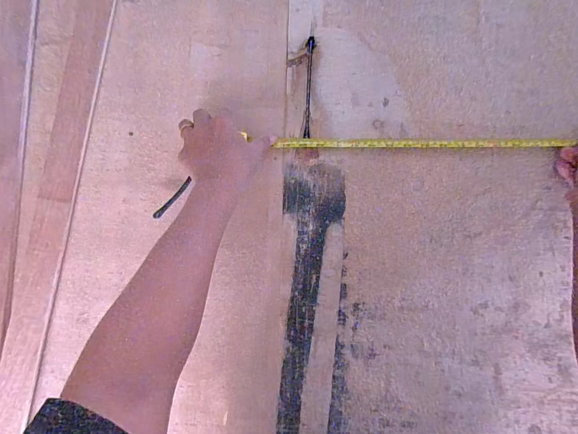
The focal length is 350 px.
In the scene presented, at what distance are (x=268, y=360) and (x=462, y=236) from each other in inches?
13.20

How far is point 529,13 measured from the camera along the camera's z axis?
0.500 metres

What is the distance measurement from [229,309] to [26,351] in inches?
11.89

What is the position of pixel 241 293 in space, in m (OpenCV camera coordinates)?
(-0.071, 0.114, 0.520)

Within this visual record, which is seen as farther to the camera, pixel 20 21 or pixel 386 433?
pixel 20 21

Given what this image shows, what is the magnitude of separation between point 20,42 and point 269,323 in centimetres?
58.5

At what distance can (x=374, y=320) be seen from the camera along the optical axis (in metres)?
0.502

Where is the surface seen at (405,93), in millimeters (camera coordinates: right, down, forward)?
(172, -183, 515)

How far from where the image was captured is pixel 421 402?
0.489 meters

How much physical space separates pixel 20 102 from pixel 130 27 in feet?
0.677

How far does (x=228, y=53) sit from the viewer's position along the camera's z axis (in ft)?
1.758

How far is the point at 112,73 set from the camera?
54.3cm

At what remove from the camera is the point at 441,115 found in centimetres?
50.9

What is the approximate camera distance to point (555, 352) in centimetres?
48.4

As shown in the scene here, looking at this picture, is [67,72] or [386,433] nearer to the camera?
[386,433]

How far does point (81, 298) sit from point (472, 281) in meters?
0.580

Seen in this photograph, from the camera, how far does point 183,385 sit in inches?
20.19

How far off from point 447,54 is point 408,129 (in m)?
0.123

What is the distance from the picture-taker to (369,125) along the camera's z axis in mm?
517

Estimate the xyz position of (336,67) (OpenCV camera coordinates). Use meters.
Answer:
(0.071, -0.226, 0.523)
